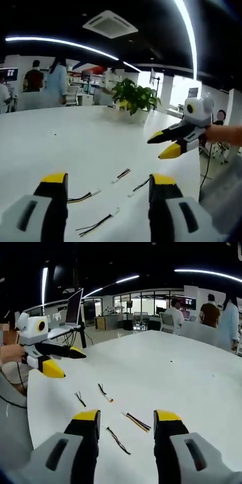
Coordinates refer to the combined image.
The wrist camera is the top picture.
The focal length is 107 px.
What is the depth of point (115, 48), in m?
3.73
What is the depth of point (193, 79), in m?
3.58
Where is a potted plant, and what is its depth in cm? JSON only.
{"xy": [134, 97], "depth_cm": 71.7}
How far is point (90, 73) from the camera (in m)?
4.13
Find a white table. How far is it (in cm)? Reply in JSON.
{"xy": [25, 146], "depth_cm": 30.9}
